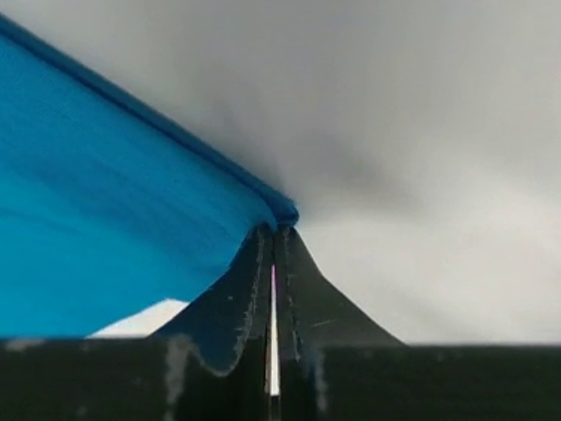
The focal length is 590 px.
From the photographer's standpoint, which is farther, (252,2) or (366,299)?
(366,299)

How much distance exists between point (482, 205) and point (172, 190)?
81mm

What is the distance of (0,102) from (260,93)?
0.07m

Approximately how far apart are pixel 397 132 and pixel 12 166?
4.11 inches

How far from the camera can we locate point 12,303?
8.96 inches

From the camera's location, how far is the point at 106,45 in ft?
0.40

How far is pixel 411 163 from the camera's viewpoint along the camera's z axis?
0.14 metres

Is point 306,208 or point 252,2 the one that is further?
point 306,208

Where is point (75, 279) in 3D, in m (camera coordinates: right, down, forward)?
(-0.072, 0.024, 0.206)

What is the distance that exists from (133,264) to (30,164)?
5.1cm

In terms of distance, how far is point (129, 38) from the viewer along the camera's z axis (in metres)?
0.12

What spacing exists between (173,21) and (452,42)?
53 mm

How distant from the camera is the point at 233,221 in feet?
0.55

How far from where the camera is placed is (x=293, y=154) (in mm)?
140

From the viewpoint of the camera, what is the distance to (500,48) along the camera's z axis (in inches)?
4.11

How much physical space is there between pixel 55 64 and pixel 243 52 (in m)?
0.04

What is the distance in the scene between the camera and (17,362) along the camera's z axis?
0.04 m

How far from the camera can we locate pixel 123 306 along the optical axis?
218 millimetres

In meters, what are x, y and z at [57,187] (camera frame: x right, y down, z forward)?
(-0.063, -0.007, 0.164)

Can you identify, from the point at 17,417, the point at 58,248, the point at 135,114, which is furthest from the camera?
the point at 58,248

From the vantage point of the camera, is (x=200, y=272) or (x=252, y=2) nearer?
(x=252, y=2)

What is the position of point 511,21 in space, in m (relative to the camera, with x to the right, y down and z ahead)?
(0.040, -0.033, 0.100)

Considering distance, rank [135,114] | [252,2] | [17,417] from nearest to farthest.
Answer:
[17,417]
[252,2]
[135,114]
